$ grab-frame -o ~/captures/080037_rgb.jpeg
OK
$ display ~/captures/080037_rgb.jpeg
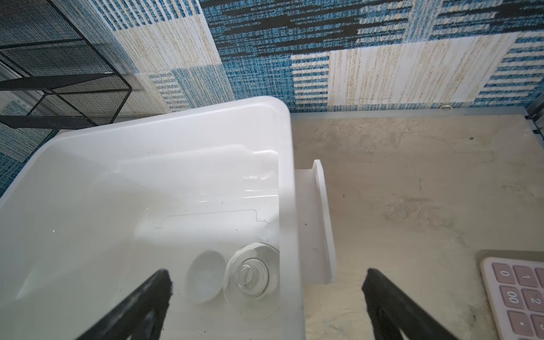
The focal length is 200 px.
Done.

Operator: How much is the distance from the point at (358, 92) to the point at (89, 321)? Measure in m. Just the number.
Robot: 0.563
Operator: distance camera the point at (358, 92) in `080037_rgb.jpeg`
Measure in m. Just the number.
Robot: 0.402
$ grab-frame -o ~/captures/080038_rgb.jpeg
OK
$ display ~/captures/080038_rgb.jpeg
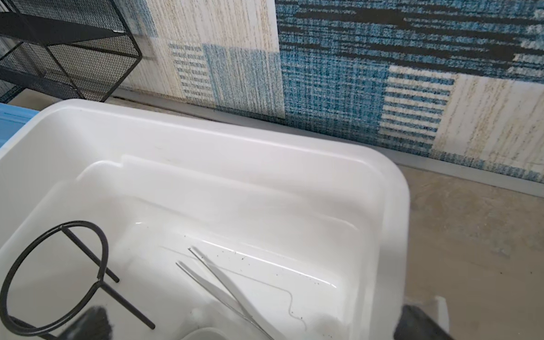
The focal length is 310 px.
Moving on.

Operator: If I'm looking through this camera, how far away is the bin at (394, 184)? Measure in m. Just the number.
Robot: 0.192
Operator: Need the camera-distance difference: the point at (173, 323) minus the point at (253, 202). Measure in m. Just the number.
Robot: 0.045
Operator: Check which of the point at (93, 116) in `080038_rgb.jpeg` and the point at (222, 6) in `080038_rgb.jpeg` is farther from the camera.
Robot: point at (222, 6) in `080038_rgb.jpeg`
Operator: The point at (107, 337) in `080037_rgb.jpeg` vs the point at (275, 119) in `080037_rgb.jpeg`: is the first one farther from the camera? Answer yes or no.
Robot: No.
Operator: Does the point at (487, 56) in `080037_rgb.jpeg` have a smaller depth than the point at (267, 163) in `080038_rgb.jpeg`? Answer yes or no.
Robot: No.
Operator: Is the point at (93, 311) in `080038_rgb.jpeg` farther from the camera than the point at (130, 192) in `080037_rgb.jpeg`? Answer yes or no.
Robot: No.
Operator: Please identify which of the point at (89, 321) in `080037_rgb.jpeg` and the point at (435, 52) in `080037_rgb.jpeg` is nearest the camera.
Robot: point at (89, 321) in `080037_rgb.jpeg`
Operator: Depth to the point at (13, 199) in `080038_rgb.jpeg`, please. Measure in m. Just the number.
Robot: 0.265
